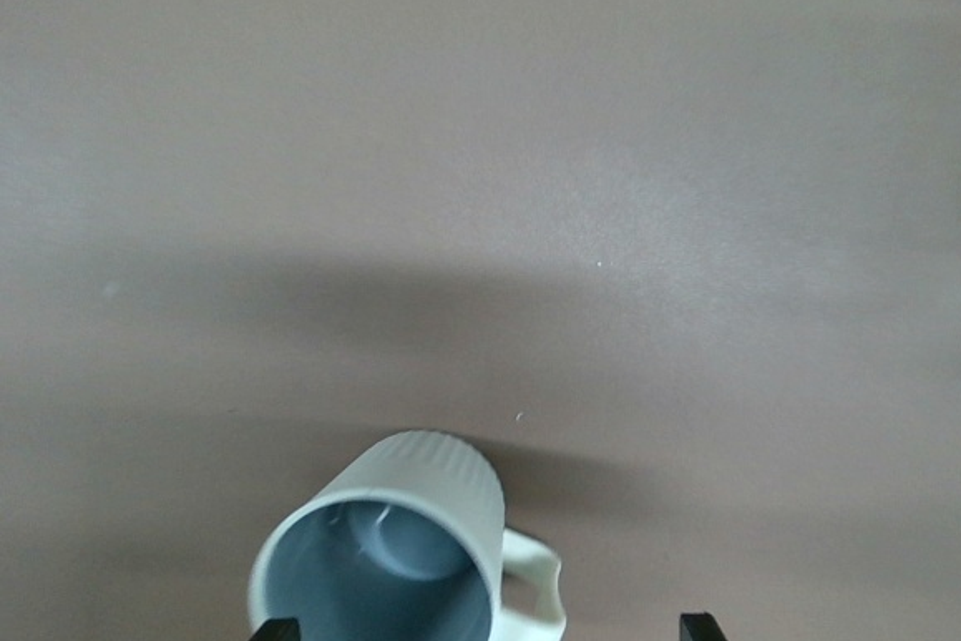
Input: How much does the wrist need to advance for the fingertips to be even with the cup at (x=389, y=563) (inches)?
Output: 5.3
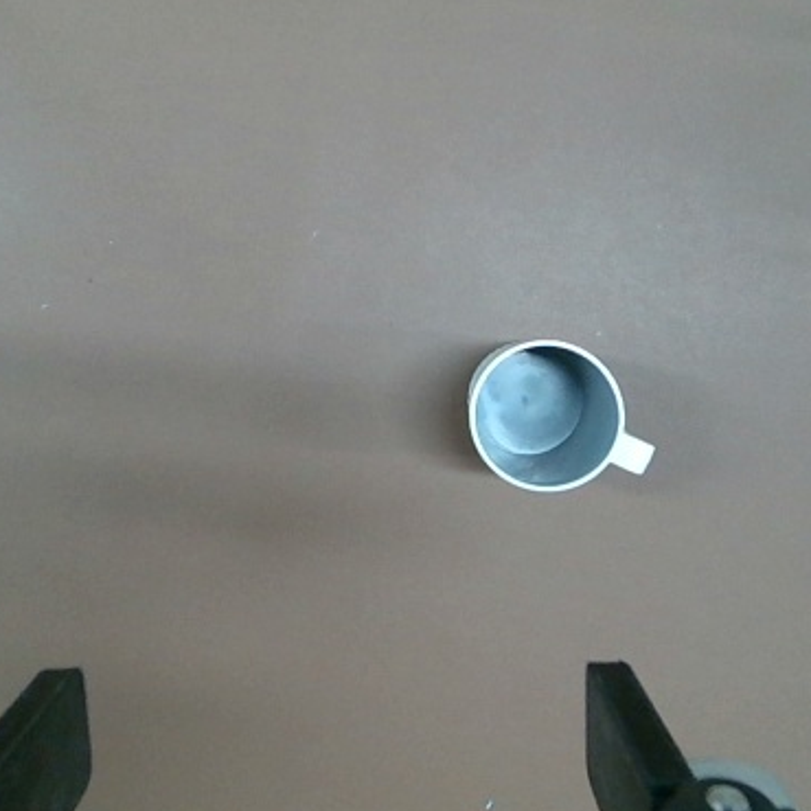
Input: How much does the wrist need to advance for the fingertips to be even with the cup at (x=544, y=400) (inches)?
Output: 14.8
